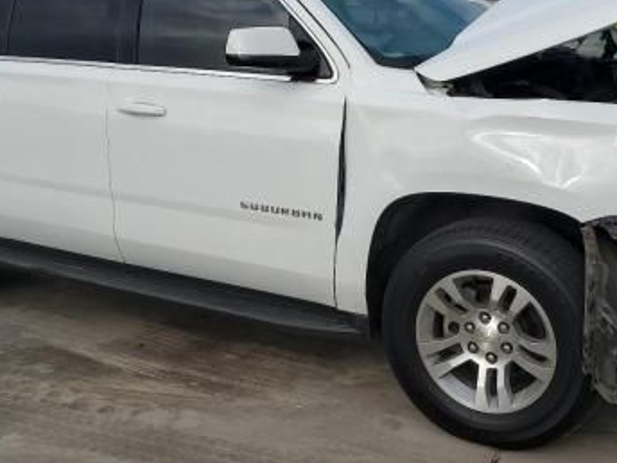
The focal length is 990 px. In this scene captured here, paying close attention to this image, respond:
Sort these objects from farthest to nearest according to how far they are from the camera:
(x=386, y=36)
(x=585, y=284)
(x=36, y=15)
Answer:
1. (x=36, y=15)
2. (x=386, y=36)
3. (x=585, y=284)

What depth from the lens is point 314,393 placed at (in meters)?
4.28

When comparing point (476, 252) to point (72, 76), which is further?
point (72, 76)

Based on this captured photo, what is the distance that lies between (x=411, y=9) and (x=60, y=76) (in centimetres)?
164

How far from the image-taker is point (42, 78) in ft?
15.3

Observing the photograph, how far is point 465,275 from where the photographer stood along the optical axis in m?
3.55

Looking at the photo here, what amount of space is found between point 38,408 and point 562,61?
2.75 m

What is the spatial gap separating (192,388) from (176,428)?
0.40 m

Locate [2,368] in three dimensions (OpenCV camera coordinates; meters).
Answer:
(-1.41, 0.63, 4.64)

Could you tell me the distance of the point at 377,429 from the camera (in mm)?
3913

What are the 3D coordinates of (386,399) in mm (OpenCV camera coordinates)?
(329, 706, 4201)

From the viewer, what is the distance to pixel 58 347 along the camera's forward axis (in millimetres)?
4910

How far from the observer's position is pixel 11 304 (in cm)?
561

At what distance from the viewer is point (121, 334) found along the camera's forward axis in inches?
199

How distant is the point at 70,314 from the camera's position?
5408mm

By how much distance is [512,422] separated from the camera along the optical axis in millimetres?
3602

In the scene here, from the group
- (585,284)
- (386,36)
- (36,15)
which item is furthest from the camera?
(36,15)

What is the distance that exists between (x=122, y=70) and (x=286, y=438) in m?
1.76

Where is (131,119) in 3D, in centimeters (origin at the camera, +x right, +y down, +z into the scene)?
(-77, -49, 432)

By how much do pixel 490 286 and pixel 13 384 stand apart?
7.19ft

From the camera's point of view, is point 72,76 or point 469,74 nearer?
point 469,74

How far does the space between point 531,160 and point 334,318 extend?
108cm

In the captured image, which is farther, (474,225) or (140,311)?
(140,311)
